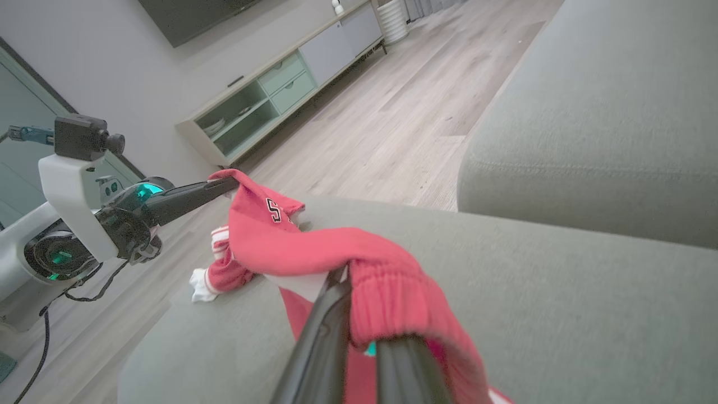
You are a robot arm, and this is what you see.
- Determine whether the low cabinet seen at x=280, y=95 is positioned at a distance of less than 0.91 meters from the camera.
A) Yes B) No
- B
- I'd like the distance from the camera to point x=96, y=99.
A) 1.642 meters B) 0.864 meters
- A
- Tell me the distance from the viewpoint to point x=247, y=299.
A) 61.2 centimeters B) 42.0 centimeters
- B
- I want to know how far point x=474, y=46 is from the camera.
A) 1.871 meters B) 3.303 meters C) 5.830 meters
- A
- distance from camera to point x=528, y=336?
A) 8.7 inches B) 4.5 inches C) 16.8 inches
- A
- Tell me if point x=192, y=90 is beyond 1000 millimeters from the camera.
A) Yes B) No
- A
